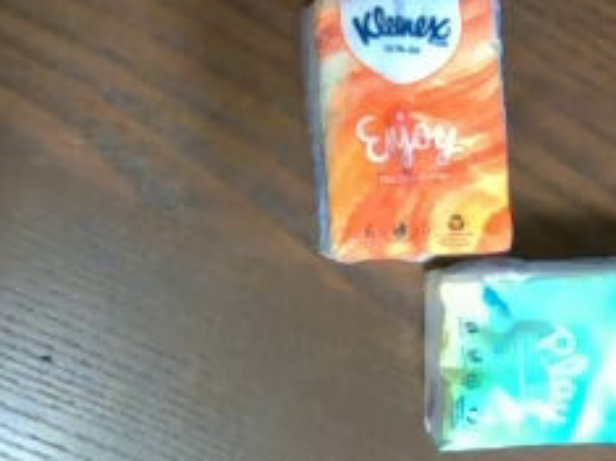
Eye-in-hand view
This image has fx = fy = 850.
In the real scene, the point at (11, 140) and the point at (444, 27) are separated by 13 cm, point to point.
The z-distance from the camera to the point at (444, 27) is 24 cm.
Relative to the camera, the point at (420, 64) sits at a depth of 23 cm.
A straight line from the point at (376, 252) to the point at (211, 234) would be 5 cm long.
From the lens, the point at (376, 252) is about 23 cm away.
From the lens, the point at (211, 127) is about 26 cm away.
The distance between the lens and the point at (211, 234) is 26 cm.
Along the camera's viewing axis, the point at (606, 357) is 24 cm out.
